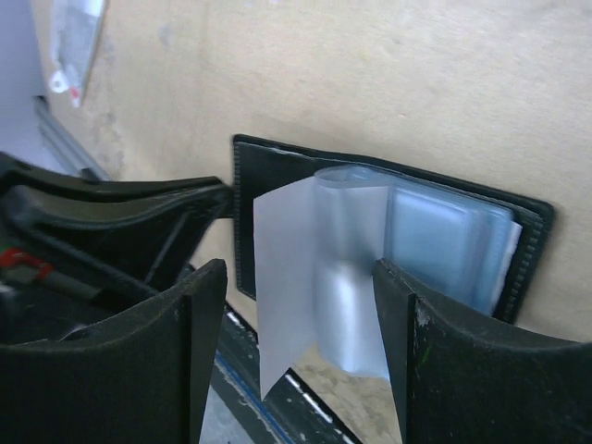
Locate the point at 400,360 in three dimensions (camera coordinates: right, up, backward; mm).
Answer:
(30, -40, -109)

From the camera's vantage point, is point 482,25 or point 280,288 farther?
point 280,288

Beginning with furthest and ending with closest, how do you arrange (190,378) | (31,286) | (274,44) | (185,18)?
(185,18) > (274,44) > (31,286) > (190,378)

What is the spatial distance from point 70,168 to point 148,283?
0.41 meters

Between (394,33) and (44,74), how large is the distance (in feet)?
1.76

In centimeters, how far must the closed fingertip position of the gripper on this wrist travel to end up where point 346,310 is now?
3.1

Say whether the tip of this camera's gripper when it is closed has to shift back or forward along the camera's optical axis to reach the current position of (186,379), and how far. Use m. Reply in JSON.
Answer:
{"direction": "back", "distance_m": 0.052}

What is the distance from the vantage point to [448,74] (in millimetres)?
133

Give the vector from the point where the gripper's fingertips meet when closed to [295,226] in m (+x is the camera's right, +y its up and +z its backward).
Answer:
(-0.002, 0.016, -0.002)

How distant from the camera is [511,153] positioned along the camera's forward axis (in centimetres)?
12.6

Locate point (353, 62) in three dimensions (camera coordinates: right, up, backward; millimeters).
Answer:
(23, 72, -159)

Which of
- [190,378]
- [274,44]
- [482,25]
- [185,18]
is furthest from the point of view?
[185,18]

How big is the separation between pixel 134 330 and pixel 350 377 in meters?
0.17

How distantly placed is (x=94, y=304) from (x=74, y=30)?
327 millimetres

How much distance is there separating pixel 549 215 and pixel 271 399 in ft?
0.81

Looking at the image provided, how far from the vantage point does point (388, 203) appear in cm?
14.8

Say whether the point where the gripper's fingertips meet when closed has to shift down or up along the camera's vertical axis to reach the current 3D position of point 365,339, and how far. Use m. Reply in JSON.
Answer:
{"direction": "down", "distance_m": 0.034}

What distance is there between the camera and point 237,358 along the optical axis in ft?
1.02

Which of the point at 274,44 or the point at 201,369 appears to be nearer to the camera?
the point at 201,369

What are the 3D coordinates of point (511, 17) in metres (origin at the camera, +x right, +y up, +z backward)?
(0.067, 0.067, -0.115)

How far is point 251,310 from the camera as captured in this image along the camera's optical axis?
11.07 inches

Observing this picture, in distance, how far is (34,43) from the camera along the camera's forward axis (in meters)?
0.50

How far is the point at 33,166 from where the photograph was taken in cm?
17.1

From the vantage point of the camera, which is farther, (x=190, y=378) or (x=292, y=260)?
(x=292, y=260)

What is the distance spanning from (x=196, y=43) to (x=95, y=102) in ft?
0.72

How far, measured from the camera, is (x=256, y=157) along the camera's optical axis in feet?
0.69

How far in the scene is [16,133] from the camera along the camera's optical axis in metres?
0.56
